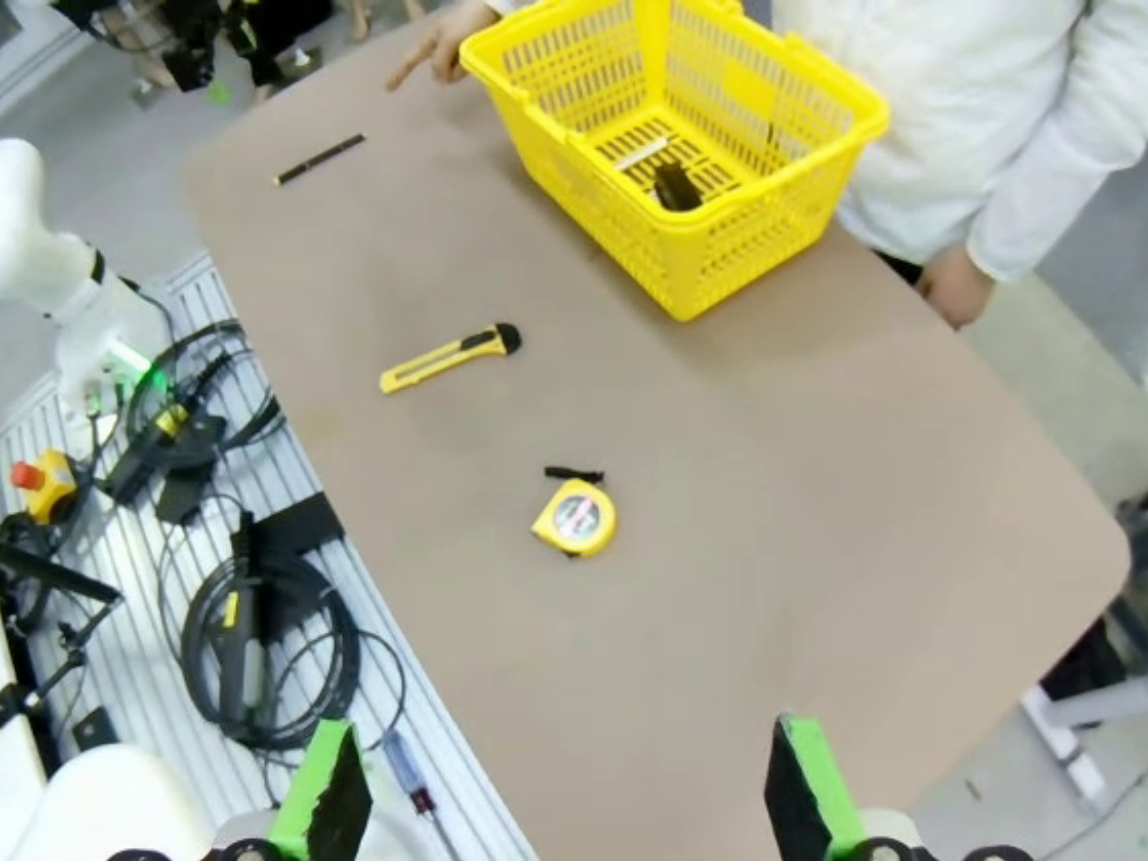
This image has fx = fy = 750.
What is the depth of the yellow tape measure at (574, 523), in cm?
64.6
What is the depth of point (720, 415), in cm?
65.6
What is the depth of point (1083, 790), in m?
1.208
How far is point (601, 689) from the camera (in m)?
0.587
